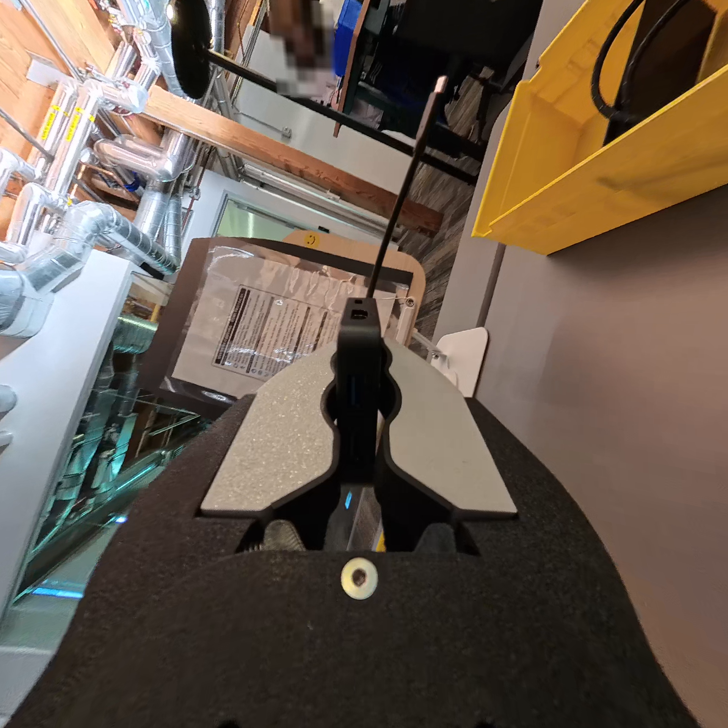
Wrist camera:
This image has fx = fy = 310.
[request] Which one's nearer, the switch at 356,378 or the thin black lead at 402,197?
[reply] switch
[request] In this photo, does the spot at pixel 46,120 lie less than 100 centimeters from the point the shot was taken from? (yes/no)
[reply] no
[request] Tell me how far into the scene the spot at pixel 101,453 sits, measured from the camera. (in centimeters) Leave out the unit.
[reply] 352.1
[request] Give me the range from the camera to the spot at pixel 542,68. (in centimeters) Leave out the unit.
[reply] 36.4
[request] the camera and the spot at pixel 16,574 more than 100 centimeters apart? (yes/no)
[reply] yes
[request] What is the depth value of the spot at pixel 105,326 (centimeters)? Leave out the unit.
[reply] 237.4
